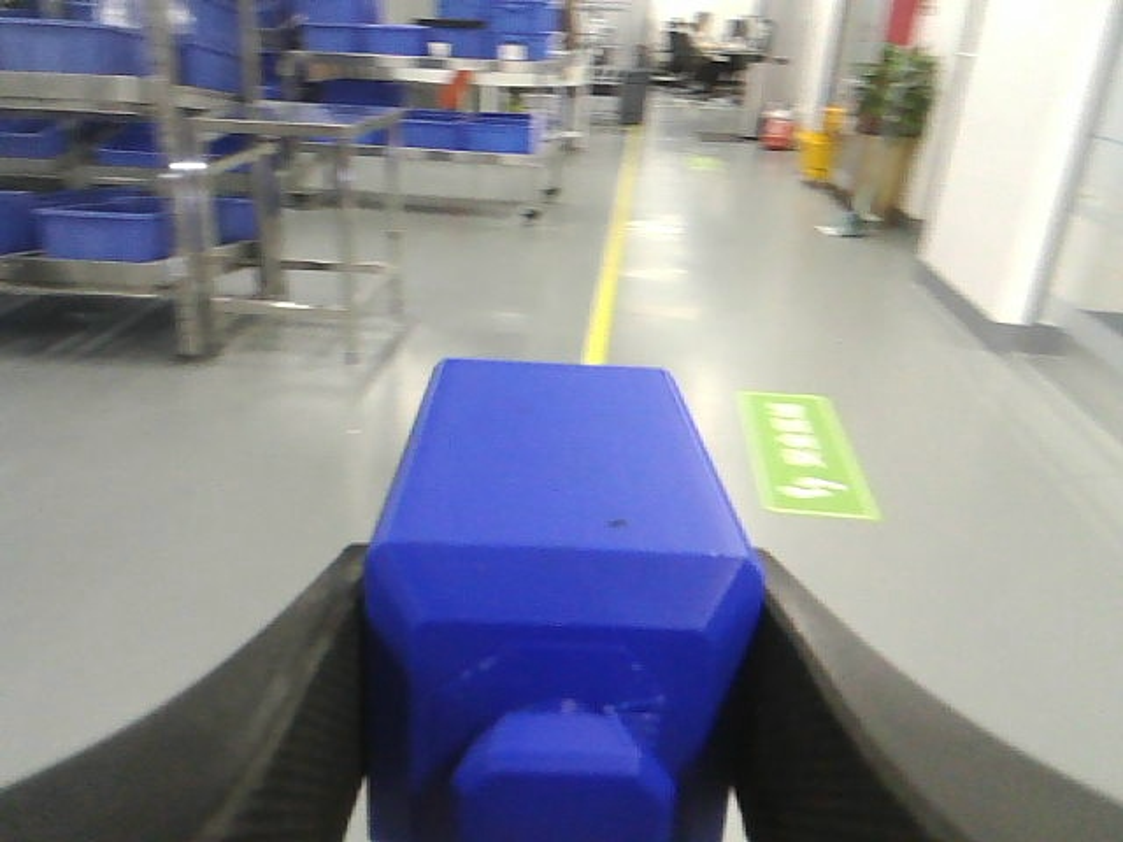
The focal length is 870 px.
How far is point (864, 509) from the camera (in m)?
2.150
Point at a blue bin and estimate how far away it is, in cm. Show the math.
Position in the image: (564, 583)
Opposite edges: (365, 601), (762, 601)
Span in the image = 762 - 365 = 397 px
Real span ≈ 4.6 cm
Depth = focal length * real span / span in the image = 870 * 4.6 / 397 = 10.1 cm
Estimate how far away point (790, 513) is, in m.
2.122
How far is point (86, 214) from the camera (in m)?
2.615
